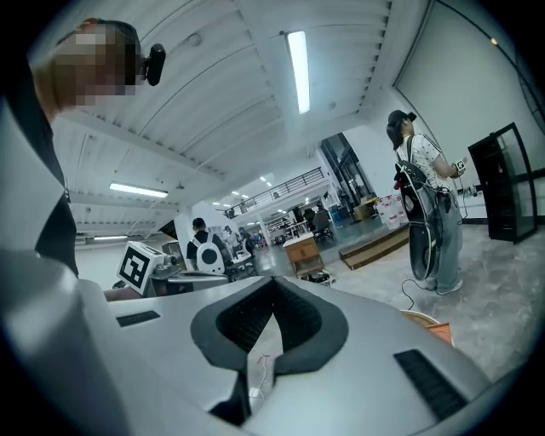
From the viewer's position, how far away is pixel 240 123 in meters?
1.881

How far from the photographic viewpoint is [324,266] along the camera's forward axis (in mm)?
2371

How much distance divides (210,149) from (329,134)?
270.2cm

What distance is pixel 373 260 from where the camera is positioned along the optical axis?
1.791 meters

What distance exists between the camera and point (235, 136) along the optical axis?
2159mm

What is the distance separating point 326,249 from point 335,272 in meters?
0.663

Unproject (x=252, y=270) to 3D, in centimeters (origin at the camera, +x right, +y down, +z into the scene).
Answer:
(-47.7, 129.8, 282.8)

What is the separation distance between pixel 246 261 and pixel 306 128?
3.379m

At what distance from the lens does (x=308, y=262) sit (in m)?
2.688

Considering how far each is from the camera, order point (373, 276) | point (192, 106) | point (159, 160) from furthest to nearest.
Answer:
point (159, 160)
point (373, 276)
point (192, 106)

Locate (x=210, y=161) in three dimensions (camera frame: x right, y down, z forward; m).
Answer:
(-1.356, -1.161, 2.529)

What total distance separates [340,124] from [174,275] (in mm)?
3749

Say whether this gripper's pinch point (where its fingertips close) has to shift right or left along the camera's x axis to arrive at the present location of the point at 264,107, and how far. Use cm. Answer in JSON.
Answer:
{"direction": "left", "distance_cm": 13.2}

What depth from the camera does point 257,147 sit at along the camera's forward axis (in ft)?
8.941

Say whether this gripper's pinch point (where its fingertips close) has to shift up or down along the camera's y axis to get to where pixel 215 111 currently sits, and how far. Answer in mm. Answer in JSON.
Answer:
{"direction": "up", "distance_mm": 1540}

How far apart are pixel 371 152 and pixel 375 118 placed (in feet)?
3.253

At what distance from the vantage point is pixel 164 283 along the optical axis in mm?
150

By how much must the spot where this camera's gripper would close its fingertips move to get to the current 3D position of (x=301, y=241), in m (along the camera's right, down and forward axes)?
(0.552, 0.470, 2.334)

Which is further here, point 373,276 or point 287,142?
point 287,142

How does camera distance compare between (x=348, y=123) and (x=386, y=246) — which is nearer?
(x=386, y=246)

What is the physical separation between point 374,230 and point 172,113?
4116mm

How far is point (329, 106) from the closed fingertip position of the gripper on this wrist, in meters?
2.526

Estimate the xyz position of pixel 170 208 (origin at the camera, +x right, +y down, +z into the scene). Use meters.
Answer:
(-3.182, -0.198, 3.387)

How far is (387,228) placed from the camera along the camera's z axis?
7.268 feet

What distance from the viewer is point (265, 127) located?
6.682 ft

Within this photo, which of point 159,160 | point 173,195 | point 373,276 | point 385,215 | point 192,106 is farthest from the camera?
point 173,195

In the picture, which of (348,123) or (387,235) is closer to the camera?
(387,235)
